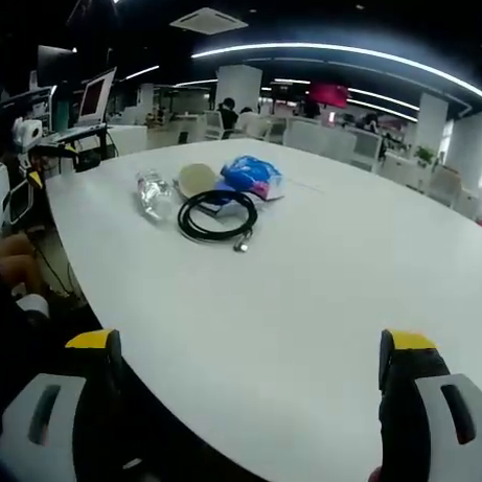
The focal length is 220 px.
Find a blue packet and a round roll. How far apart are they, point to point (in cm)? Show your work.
Blue packet: at (251, 176), depth ≈ 45.8 cm
Round roll: at (198, 179), depth ≈ 39.7 cm
Offset across the image ≈ 10.2 cm
Depth offset = 45.8 - 39.7 = 6.1 cm
Straight-line distance = √(offset across the image² + depth offset²) = √(10.2² + 6.1²) = 11.9 cm
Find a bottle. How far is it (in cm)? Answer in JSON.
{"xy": [152, 193], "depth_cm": 34.9}
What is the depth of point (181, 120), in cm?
452.5
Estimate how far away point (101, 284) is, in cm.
22.5
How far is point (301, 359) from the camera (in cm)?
18.0
